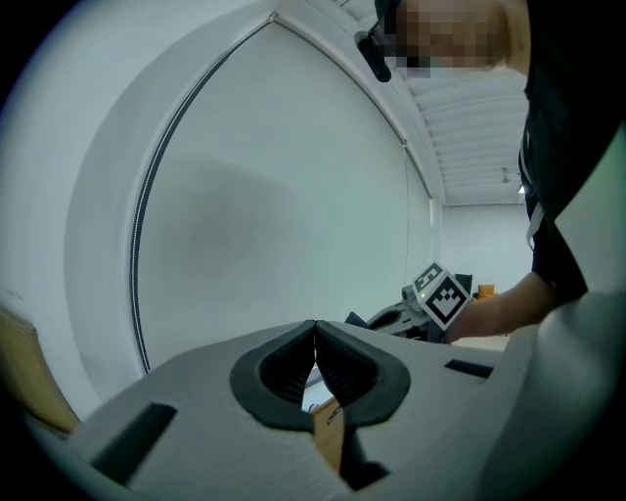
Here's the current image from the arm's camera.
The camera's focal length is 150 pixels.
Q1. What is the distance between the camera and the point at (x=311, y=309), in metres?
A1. 0.55 metres or so.

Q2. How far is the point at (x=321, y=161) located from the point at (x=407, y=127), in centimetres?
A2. Close to 191 centimetres.

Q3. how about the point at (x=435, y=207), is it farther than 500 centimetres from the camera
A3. nope

